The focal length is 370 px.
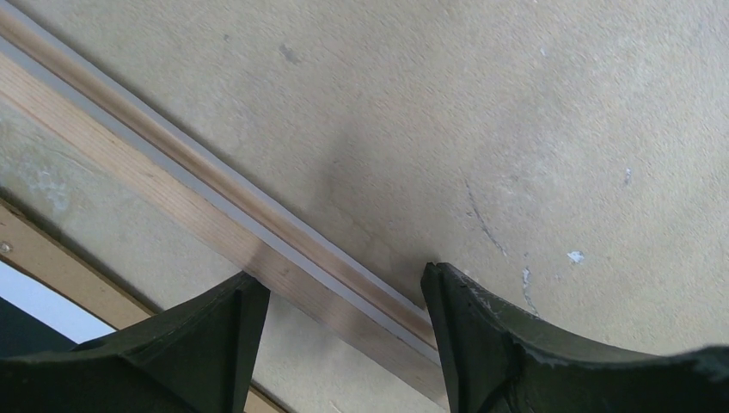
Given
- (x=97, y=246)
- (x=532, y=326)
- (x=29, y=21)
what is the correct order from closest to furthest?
(x=532, y=326), (x=29, y=21), (x=97, y=246)

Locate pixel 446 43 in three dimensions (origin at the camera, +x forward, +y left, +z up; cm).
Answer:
(12.9, -2.7, 5.8)

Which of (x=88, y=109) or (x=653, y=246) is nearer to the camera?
(x=88, y=109)

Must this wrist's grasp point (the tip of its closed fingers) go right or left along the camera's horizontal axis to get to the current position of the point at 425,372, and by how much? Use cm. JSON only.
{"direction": "right", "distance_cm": 3.2}

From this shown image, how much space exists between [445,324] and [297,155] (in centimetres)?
8.2

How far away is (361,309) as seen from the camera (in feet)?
0.49

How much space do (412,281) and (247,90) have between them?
3.80 inches

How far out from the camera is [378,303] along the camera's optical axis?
151 millimetres

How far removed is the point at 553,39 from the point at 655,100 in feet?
0.15

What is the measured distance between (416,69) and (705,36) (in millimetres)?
103

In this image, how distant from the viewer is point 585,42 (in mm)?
130

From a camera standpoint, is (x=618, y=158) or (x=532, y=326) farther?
(x=618, y=158)

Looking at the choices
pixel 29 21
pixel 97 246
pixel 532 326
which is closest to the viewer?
pixel 532 326

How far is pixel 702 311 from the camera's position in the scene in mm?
159

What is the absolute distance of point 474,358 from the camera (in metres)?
0.10

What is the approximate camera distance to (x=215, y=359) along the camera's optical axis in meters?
0.10

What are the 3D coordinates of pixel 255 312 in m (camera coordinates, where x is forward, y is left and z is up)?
(0.130, 0.040, -0.036)

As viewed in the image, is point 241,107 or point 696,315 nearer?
point 241,107

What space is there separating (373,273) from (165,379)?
0.09 metres

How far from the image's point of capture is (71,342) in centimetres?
15.2

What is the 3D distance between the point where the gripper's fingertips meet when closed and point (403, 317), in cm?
2.9

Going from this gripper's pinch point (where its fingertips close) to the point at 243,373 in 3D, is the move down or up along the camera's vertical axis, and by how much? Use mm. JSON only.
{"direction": "down", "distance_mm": 27}

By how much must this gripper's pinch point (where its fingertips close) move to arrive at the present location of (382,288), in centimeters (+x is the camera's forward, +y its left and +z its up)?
(0.2, -1.3, -0.7)

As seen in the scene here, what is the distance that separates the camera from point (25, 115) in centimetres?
12.9

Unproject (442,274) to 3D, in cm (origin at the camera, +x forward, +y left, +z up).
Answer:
(13.6, -2.7, -2.3)

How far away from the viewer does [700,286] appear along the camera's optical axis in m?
0.16

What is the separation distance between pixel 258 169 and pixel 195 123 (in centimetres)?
2.8
